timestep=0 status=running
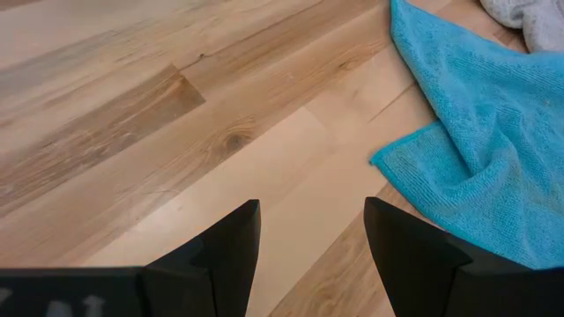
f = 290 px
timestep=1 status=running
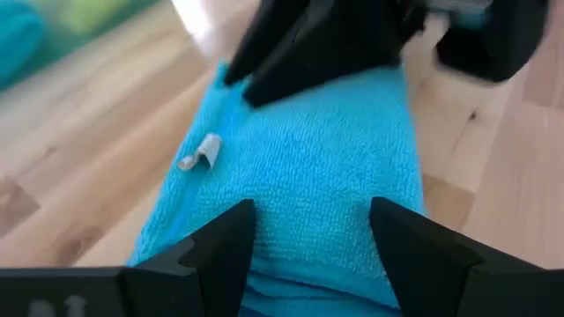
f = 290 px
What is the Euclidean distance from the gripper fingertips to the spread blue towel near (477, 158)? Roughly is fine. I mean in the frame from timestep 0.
Approximately 19 centimeters
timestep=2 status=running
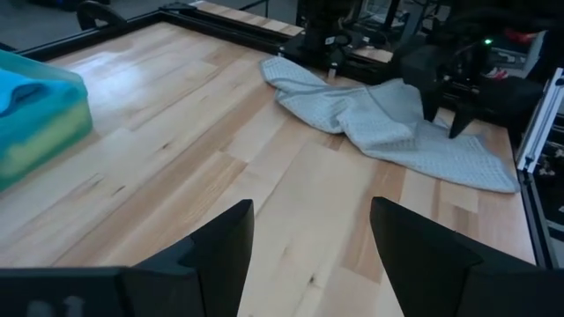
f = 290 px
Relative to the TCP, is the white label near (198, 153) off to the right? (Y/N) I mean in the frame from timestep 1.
N
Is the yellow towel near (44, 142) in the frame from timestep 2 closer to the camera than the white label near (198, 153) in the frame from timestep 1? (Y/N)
N
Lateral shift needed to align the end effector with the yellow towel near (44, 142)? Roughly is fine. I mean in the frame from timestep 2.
27 centimeters left
